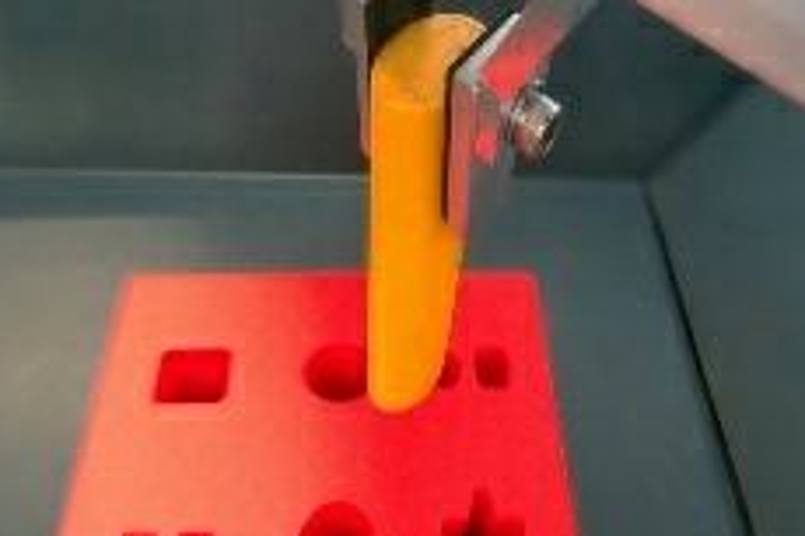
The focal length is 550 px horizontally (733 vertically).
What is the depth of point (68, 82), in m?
0.368
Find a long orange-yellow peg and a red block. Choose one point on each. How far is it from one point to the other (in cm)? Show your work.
Long orange-yellow peg: pixel (414, 257), depth ≈ 14.9 cm
Red block: pixel (236, 492), depth ≈ 24.6 cm
Gap in the image plane ≈ 11.0 cm
Depth gap = 24.6 - 14.9 = 9.7 cm
Straight-line distance = √(gap in the image plane² + depth gap²) = √(11.0² + 9.7²) = 14.7 cm
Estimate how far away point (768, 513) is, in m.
0.287
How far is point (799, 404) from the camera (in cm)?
29.1
